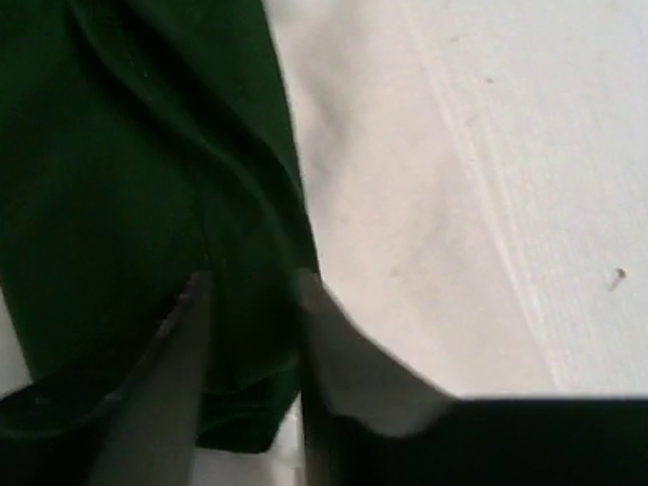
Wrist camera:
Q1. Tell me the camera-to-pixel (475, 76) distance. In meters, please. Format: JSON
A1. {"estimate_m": 0.244}

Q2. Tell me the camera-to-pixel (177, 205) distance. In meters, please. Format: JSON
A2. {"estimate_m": 0.181}

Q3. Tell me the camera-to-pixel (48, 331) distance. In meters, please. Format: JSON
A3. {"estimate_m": 0.165}

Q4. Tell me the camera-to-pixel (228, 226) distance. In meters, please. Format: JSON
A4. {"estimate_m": 0.183}

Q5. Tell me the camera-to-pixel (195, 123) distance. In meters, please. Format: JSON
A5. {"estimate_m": 0.187}

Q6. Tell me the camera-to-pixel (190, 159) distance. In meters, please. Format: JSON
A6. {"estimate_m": 0.184}

